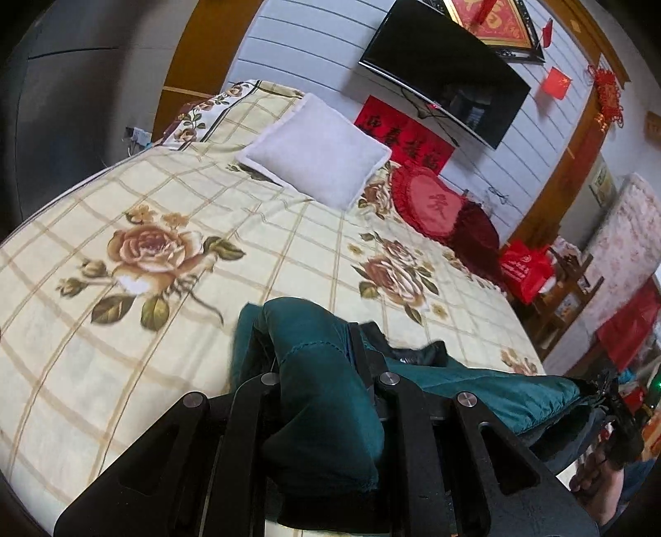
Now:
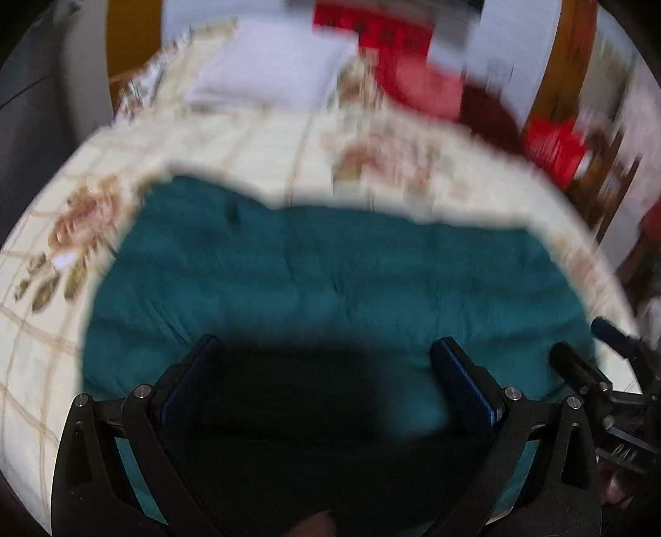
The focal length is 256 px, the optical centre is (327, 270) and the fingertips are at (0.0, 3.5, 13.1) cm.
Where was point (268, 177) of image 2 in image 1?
[315, 274]
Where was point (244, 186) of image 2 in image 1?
[299, 277]
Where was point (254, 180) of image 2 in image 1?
[304, 275]
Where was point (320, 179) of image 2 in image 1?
[351, 285]
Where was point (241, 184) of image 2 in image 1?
[295, 275]
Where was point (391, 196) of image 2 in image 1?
[396, 308]
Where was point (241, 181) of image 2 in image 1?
[294, 273]
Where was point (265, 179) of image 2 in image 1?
[313, 276]
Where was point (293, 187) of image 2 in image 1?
[334, 290]
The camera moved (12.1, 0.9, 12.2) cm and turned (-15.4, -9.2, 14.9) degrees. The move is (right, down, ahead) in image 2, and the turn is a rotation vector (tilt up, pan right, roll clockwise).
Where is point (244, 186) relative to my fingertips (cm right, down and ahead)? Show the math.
Match in image 1: (299, 277)
Lens distortion: too large to triangulate
Depth by eye: about 30.9 cm
Right of the camera: about -10.9 cm
Down from the camera: about -11.0 cm
From the fingertips = (right, down, depth) - fingertips = (-10.9, -11.0, 30.9) - (0.0, 3.5, 13.1) = (-10.9, -14.5, 17.8) cm
Between the fingers? no
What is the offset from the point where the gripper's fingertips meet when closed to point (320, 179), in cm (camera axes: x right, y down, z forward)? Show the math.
Match in image 1: (351, 285)
Lens distortion: small
Without the rotation = (351, 285) rotated by (15.4, 9.2, -14.9) degrees = (388, 203)
Shift in x = 388 - 320 = 68 px
Pixels from centre = 388 - 327 = 61 px
Depth = (focal length * move right - pixels from centre * move ahead) / shift = (256 * 12.1 - 61 * 12.2) / 68 = (3097.6 - 744.2) / 68 = 2353.4 / 68 = 34.6 cm
Right of the camera: about -1.0 cm
Down from the camera: about -12.9 cm
From the fingertips = (right, down, depth) - fingertips = (-1.0, -12.9, 34.6) - (0.0, 3.5, 13.1) = (-1.0, -16.4, 21.5) cm
Between the fingers? no
